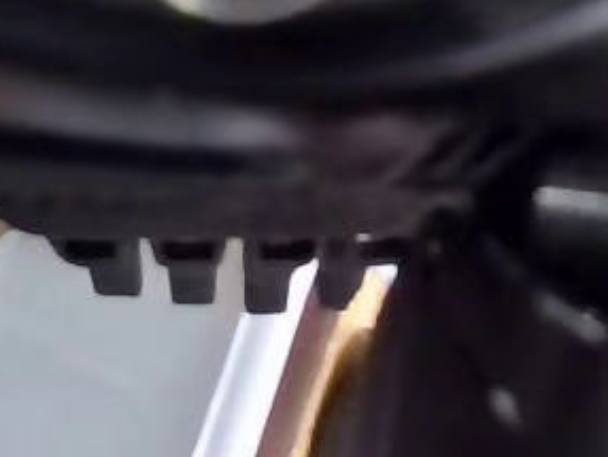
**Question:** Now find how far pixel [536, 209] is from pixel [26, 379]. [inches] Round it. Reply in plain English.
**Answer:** The direct distance between pixel [26, 379] and pixel [536, 209] works out to 18 in.

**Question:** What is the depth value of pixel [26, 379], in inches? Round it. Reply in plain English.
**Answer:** The distance between the lens and pixel [26, 379] is 17 in.

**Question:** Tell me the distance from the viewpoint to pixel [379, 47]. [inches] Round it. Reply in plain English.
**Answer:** Along the camera's viewing axis, pixel [379, 47] is 2 in out.

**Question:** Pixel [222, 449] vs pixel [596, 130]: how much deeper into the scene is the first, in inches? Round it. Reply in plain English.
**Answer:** The distance from the camera to pixel [222, 449] exceeds that to pixel [596, 130] by 11 in.

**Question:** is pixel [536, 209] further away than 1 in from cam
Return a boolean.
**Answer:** true

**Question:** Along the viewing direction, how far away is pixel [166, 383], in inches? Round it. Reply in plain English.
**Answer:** The estimated depth of pixel [166, 383] from the camera is 14 in.

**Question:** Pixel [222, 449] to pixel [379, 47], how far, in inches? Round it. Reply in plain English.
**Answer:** distance from pixel [222, 449] to pixel [379, 47] is roughly 13 in

